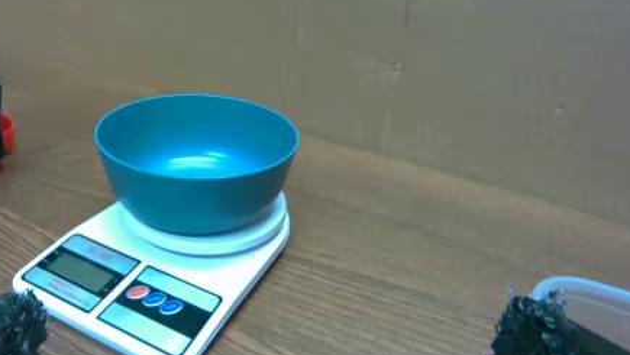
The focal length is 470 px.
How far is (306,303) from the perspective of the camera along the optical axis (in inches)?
14.71

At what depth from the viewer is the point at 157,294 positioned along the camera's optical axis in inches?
12.93

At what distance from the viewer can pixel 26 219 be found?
40.9cm

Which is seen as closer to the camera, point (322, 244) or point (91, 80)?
point (322, 244)

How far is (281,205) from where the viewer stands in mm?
421

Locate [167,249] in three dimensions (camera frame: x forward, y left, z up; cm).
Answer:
(36.5, 11.7, -5.7)

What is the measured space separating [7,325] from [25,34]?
3.173ft

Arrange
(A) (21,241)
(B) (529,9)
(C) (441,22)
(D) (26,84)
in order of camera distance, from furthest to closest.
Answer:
(D) (26,84) → (C) (441,22) → (B) (529,9) → (A) (21,241)

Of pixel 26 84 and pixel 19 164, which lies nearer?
pixel 19 164

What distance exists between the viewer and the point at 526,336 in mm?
94

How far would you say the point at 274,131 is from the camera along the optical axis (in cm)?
43.4

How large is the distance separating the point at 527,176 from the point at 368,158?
0.193m

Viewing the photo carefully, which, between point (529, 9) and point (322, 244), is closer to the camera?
point (322, 244)

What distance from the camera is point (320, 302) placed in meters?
0.378

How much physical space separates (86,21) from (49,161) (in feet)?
1.266

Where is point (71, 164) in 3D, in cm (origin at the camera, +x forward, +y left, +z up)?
(50.6, 27.4, 1.4)

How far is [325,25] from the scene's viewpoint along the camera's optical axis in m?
0.619

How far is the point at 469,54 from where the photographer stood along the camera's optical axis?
567mm

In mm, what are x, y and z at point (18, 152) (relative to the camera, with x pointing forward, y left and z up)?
(511, 342, 28)

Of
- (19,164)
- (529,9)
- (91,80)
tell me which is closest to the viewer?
(19,164)

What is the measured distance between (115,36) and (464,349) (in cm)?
70.5

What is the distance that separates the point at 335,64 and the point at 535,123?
0.255 m

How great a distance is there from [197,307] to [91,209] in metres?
0.187
